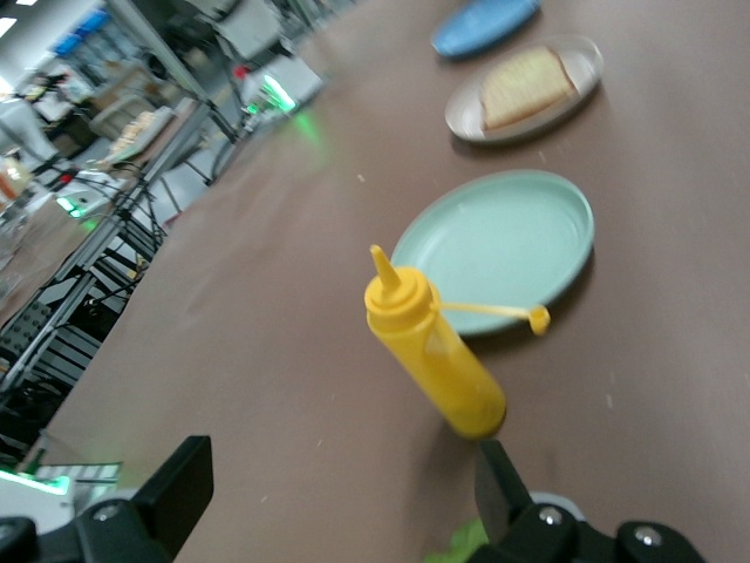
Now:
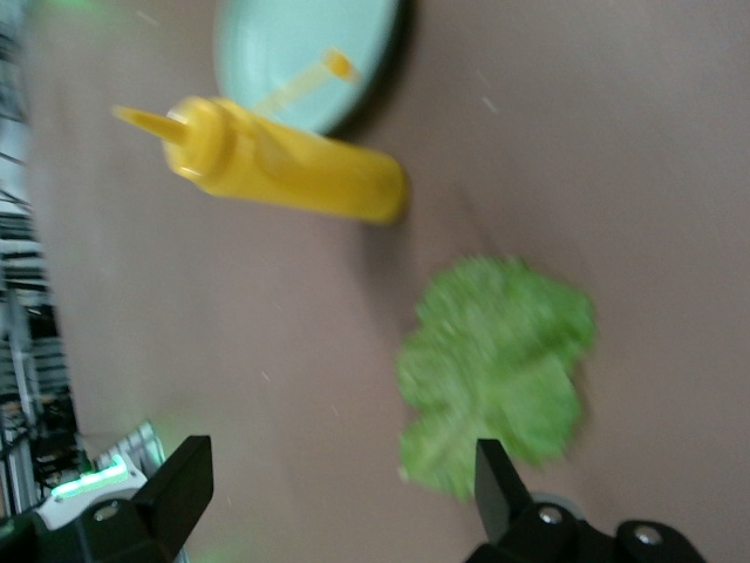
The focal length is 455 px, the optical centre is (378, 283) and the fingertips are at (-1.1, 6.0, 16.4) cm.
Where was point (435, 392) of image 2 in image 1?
out of view
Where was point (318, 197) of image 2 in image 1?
[439, 386]
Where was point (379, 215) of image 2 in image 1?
[467, 429]
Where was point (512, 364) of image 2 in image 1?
out of view
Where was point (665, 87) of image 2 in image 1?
out of view
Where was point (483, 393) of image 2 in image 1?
out of view
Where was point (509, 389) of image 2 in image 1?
out of view
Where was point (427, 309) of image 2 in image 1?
[466, 540]
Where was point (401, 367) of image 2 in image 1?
out of view
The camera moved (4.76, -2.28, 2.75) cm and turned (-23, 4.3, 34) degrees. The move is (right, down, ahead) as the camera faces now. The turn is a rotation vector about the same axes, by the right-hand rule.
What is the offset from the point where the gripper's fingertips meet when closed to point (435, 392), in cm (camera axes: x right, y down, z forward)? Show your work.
Same point in image 1: out of view, so can't triangulate
Estimated depth ≈ 27.8 cm
Right of the camera = (x - centre x) · depth / focal length = (435 - 378) · 27.8 / 455 = 3.5 cm
Down from the camera = (y - centre y) · depth / focal length = (392 - 283) · 27.8 / 455 = 6.7 cm
From the fingertips = (right, down, depth) - fingertips = (3.5, 6.7, 27.8) - (-1.1, 6.0, 16.4) = (4.6, 0.7, 11.4) cm
Would the fingertips close on that exact spot? no
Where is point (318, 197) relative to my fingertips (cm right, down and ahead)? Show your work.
Same point in image 1: (439, 386)
Lens distortion: small
Corrected for the turn = (439, 386) rotated by (23, -4.3, -34) degrees = (400, 169)
Parallax in x = 400 - 318 = 82 px
Pixels from centre = 400 - 378 = 22 px
Depth = (focal length · move right - pixels from centre · move ahead) / parallax = (455 · 4.76 - 22 · 2.75) / 82 = (2165.8 - 60.5) / 82 = 2105.3 / 82 = 25.7 cm
Right of the camera = (x - centre x) · depth / focal length = (318 - 378) · 25.7 / 455 = -3.4 cm
Down from the camera = (y - centre y) · depth / focal length = (197 - 283) · 25.7 / 455 = -4.9 cm
From the fingertips = (right, down, depth) - fingertips = (-3.4, -4.9, 25.7) - (-1.1, 6.0, 16.4) = (-2.3, -10.9, 9.3) cm
Would the fingertips close on that exact spot? no
